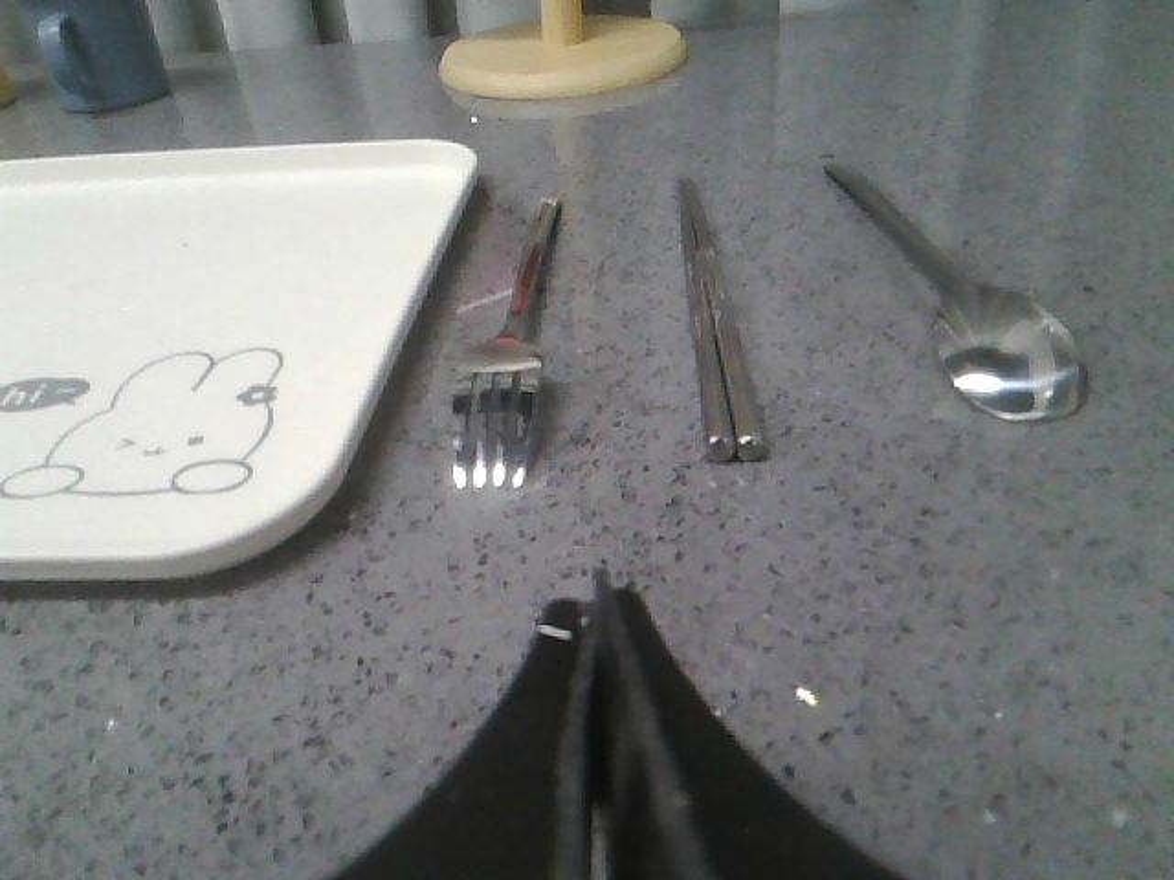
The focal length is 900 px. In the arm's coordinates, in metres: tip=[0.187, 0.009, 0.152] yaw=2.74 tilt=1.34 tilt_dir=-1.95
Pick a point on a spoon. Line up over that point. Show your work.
Spoon: pixel (1009, 356)
Spot straight below the gripper: (638, 871)
Error right in the picture: about 0.107 m
Error up in the picture: about 0.134 m
Picture right, in the arm's axes = (cos(yaw), sin(yaw)) = (cos(2.74), sin(2.74)) = (-0.920, 0.391)
Picture up, in the arm's axes = (-sin(yaw), cos(yaw)) = (-0.391, -0.920)
Move = error right * picture right + error up * picture up = 0.107 * (-0.920, 0.391) + 0.134 * (-0.391, -0.920) = (-0.151, -0.081) m
New position = tip + move = (0.187, 0.009) + (-0.151, -0.081) = (0.036, -0.072) m
Length of the move = sqrt((-0.151)^2 + (-0.081)^2) = 0.171 m
Lined up before moving (within 0.02 m)? 0.171 >= 0.02, so no
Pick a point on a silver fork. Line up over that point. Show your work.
Silver fork: pixel (496, 402)
Spot straight below the gripper: (638, 871)
Error right in the picture: about -0.030 m
Error up in the picture: about 0.123 m
Picture right, in the arm's axes = (cos(yaw), sin(yaw)) = (cos(2.74), sin(2.74)) = (-0.920, 0.391)
Picture up, in the arm's axes = (-sin(yaw), cos(yaw)) = (-0.391, -0.920)
Move = error right * picture right + error up * picture up = -0.030 * (-0.920, 0.391) + 0.123 * (-0.391, -0.920) = (-0.020, -0.125) m
New position = tip + move = (0.187, 0.009) + (-0.020, -0.125) = (0.167, -0.116) m
Length of the move = sqrt((-0.020)^2 + (-0.125)^2) = 0.127 m
Lined up before moving (within 0.02 m)? 0.127 >= 0.02, so no
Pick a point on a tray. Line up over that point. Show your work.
Tray: pixel (210, 303)
Spot straight below the gripper: (638, 871)
Error right in the picture: about -0.138 m
Error up in the picture: about 0.207 m
Picture right, in the arm's axes = (cos(yaw), sin(yaw)) = (cos(2.74), sin(2.74)) = (-0.920, 0.391)
Picture up, in the arm's axes = (-sin(yaw), cos(yaw)) = (-0.391, -0.920)
Move = error right * picture right + error up * picture up = -0.138 * (-0.920, 0.391) + 0.207 * (-0.391, -0.920) = (0.046, -0.244) m
New position = tip + move = (0.187, 0.009) + (0.046, -0.244) = (0.233, -0.235) m
Length of the move = sqrt(0.046^2 + (-0.244)^2) = 0.248 m
Lined up before moving (within 0.02 m)? 0.248 >= 0.02, so no
